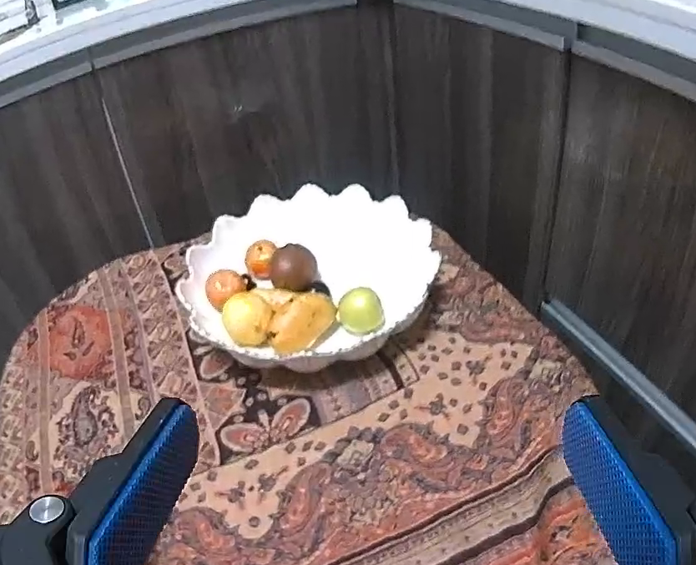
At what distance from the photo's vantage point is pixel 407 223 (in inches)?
23.27

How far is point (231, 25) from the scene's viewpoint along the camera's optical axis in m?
0.643

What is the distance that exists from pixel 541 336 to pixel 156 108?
0.581m

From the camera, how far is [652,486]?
0.250 feet

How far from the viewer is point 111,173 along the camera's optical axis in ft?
2.263

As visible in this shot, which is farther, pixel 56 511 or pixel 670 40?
pixel 670 40

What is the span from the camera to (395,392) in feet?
1.582

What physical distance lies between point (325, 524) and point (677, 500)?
14.16 inches

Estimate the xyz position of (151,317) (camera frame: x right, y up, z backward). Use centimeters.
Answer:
(-24.0, -4.4, -59.9)

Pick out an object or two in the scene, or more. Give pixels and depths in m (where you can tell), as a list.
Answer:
- patterned cloth (372, 486): 0.409 m
- white scalloped bowl (414, 281)
- green apple (359, 308): 0.513 m

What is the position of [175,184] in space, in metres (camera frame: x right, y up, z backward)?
(-0.263, 0.147, -0.746)

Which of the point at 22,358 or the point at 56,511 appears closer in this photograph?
the point at 56,511

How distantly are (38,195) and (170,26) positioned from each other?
309mm

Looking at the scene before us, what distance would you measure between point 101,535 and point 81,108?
0.694m

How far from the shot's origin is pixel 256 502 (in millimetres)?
408

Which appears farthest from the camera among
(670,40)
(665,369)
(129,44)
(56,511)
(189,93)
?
(189,93)

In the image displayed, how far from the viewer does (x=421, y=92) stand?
0.716 metres

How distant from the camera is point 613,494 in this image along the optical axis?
84 millimetres
